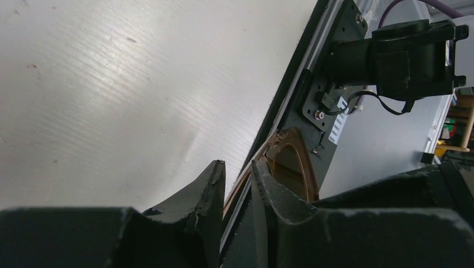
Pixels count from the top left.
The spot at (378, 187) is eighteen centimetres above the table.
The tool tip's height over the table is eleven centimetres.
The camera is twenty-three centimetres above the table.
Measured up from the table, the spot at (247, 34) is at zero centimetres.
